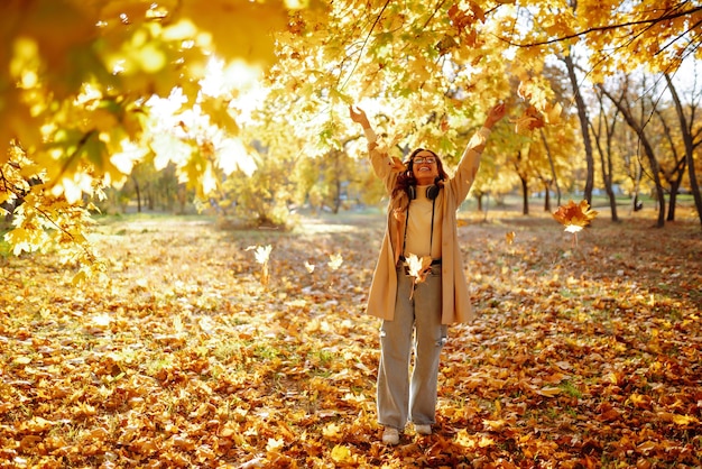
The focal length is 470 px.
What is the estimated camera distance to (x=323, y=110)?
493cm

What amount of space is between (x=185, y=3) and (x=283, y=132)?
41.9ft

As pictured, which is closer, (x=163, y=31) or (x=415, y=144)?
(x=163, y=31)

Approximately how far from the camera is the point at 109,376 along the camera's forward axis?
4379 millimetres

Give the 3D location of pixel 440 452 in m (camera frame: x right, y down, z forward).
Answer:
(0.63, 1.55, 3.36)

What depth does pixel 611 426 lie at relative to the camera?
359cm

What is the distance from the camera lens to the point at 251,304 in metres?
7.70

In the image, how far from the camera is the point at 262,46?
1.40m

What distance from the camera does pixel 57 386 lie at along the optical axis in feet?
13.2

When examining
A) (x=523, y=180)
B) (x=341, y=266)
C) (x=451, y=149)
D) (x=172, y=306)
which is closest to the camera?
(x=451, y=149)

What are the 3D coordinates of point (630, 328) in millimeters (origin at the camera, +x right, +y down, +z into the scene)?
(3400, 1138, 5738)

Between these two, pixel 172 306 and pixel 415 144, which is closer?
pixel 415 144

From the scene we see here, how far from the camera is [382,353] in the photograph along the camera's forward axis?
11.6 ft

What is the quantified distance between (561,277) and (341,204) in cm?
4123

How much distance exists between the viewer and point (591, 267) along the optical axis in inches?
375

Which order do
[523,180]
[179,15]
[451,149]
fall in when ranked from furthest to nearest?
1. [523,180]
2. [451,149]
3. [179,15]

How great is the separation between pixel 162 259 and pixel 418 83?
898 cm

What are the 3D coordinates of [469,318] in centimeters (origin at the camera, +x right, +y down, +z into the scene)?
(84, 60, 337)

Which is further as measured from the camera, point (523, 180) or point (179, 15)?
point (523, 180)

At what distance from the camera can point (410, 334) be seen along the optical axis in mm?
3510

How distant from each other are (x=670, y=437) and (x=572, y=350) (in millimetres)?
1882

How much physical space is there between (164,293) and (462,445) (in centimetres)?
576

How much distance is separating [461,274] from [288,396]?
6.59ft
